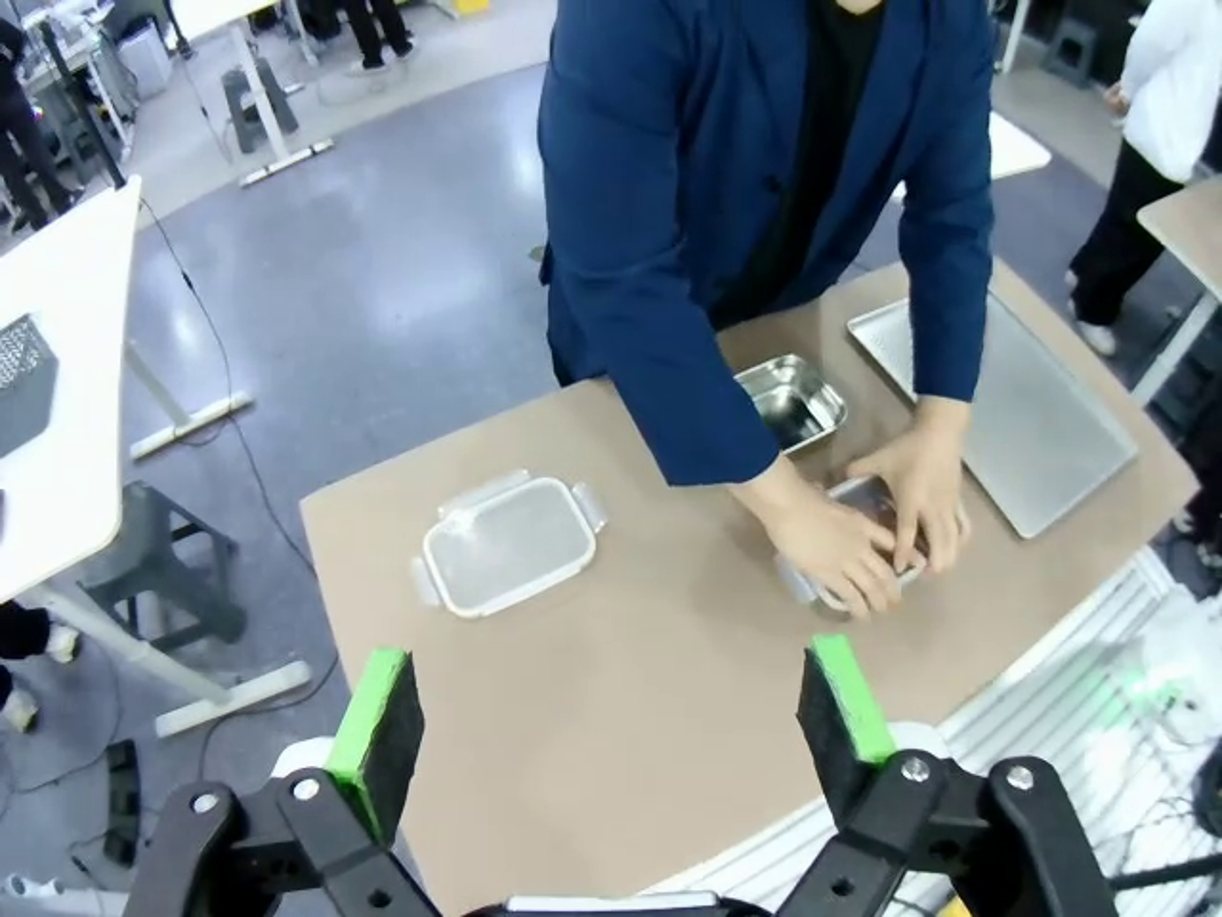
> Estimate how far from the lens the lid at (x=506, y=545) is.
A. 79.6cm
B. 173.5cm
A
> How long do you think the lid at (x=506, y=545) is?
A. 22.5cm
B. 12.0cm
A
